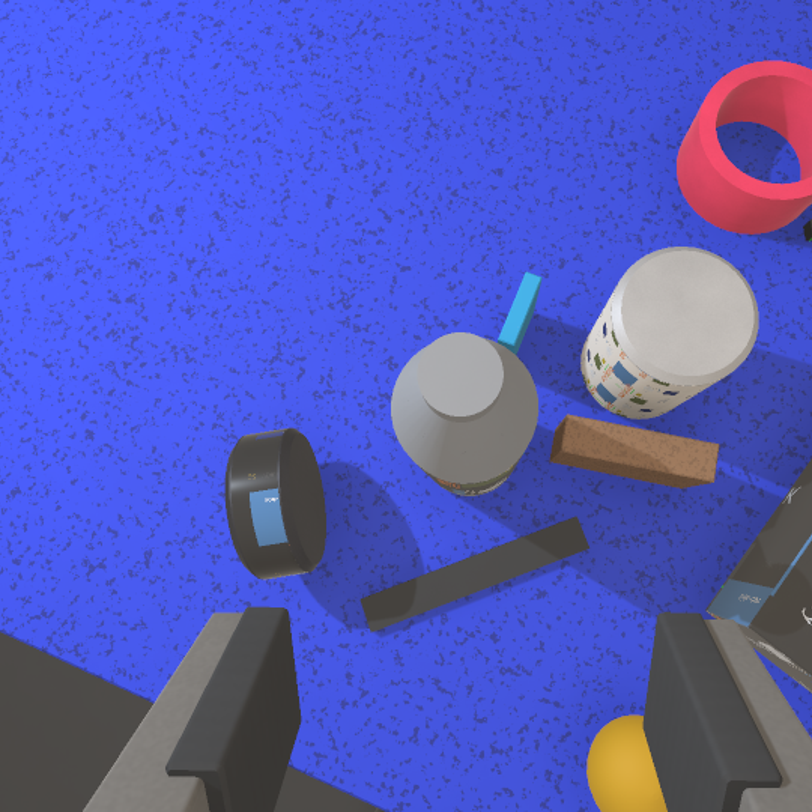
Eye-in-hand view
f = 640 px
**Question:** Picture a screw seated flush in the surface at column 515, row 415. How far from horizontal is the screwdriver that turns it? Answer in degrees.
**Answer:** 26

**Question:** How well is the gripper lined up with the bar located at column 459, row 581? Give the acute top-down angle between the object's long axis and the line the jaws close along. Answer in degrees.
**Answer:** 21

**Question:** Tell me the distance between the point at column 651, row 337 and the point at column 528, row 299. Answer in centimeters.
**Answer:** 8

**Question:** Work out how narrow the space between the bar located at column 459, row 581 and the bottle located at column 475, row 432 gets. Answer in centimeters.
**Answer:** 3

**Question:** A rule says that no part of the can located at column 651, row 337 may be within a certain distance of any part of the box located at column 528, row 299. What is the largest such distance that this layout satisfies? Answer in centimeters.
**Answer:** 4

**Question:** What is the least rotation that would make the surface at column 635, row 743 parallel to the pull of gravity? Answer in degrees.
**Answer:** 39

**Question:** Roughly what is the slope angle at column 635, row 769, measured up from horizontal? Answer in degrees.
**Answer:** 30

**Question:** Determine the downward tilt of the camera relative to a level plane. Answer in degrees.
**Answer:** 78

